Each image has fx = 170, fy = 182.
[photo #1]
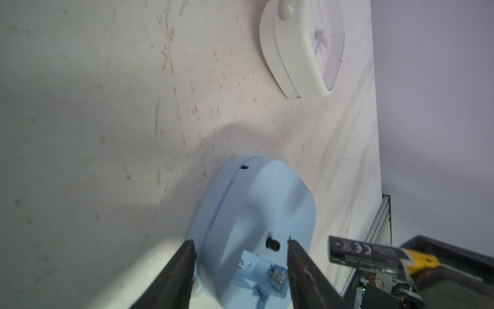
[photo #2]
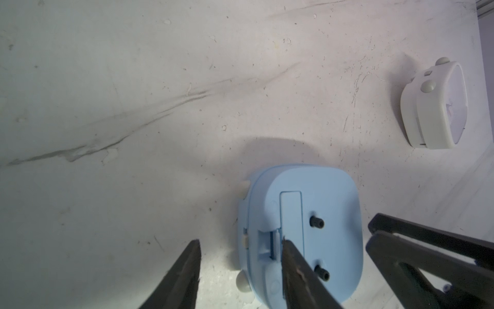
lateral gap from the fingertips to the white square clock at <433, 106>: 22.0 centimetres to the right.
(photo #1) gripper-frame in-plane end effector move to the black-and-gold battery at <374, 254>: 7.1 centimetres to the right, 0.0 centimetres down.
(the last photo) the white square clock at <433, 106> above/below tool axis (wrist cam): 4.2 centimetres up.
